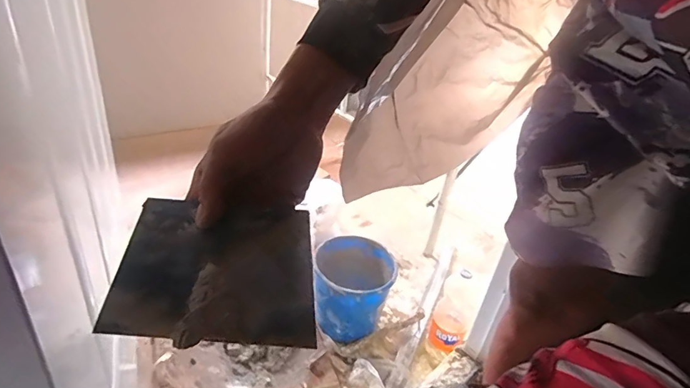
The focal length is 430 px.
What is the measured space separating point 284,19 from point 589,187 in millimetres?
2066

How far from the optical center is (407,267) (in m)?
1.69

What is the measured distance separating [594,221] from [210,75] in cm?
228.5

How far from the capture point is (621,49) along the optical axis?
40.1cm

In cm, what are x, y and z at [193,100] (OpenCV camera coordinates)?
(-85.0, -52.2, 236.9)

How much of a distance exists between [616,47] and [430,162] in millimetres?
263

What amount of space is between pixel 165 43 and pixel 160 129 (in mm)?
450

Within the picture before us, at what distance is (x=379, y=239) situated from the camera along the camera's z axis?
6.180 feet

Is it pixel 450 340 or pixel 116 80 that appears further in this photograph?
pixel 116 80

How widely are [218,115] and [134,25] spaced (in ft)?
2.11

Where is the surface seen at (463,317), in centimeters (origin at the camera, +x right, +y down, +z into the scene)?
(34.2, 35.7, 126.1)

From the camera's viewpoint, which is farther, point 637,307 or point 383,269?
point 383,269

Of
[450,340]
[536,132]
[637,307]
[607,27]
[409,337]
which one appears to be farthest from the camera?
[409,337]

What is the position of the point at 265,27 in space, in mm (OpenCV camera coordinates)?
(-417, -876, 2234)

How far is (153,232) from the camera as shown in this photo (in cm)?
30.8

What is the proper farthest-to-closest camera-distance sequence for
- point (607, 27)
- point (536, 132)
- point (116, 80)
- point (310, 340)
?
point (116, 80), point (536, 132), point (607, 27), point (310, 340)

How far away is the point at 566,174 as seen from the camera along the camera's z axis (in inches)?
18.14

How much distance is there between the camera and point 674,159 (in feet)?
1.19

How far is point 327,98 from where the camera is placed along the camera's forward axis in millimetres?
361

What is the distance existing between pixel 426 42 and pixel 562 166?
0.19m

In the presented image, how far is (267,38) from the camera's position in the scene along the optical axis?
2.23 m

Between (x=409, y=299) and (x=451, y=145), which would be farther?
(x=409, y=299)

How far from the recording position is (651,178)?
1.368ft
